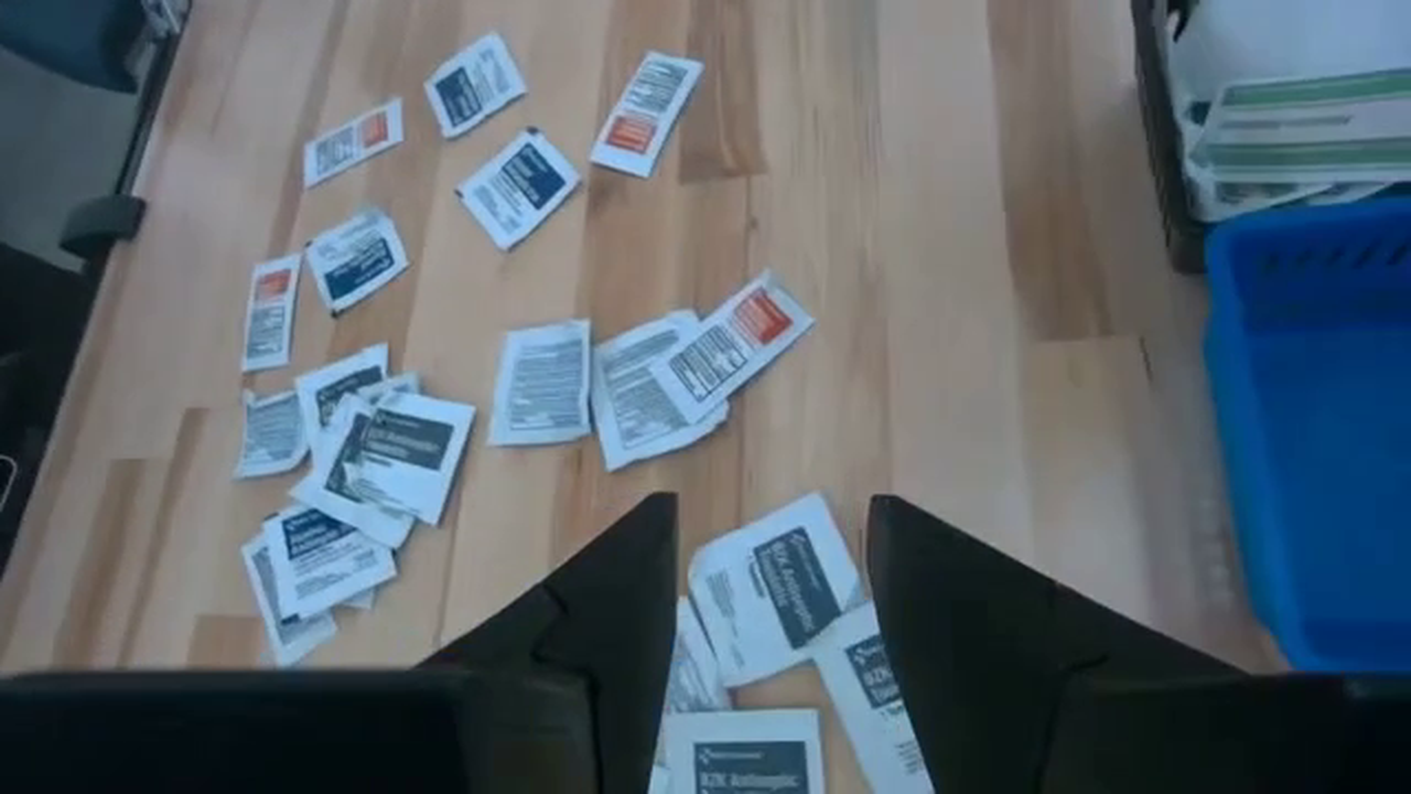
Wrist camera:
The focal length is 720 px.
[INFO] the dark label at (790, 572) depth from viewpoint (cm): 25
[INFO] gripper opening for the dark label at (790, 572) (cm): 2
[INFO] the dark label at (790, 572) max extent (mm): 33
